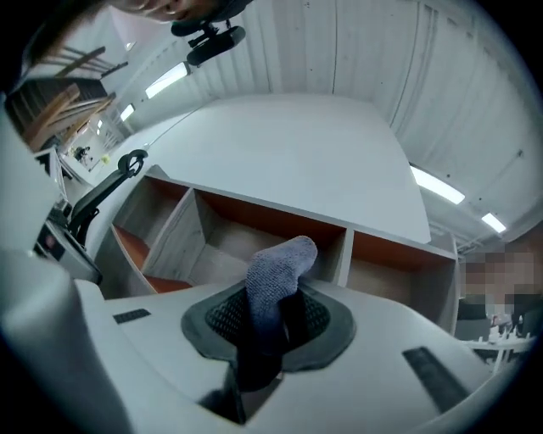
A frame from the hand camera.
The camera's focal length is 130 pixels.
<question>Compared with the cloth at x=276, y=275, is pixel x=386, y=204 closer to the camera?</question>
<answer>no</answer>
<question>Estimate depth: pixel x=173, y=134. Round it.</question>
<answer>33 inches</answer>
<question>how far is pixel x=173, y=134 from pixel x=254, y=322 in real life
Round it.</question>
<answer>55 inches</answer>
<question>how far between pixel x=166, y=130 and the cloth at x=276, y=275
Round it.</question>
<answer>69 inches</answer>
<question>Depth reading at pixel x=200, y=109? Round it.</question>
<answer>44 inches</answer>
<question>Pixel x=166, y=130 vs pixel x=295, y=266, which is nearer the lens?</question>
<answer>pixel x=295, y=266</answer>
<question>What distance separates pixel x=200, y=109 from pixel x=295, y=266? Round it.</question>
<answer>71 inches</answer>
